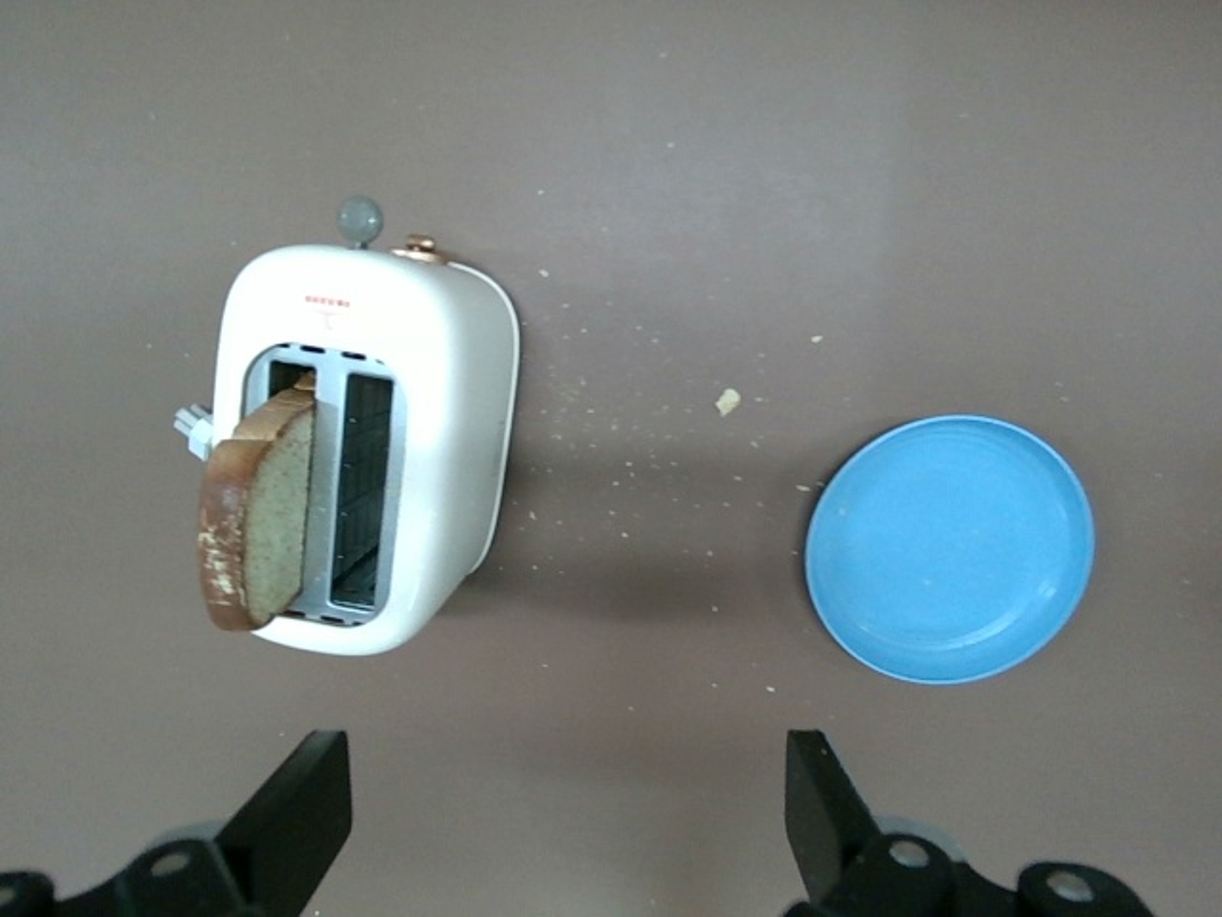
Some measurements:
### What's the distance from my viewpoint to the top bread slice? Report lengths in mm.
about 328 millimetres

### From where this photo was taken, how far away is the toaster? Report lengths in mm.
about 373 millimetres

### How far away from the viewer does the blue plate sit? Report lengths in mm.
about 533 millimetres

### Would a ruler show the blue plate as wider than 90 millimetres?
yes

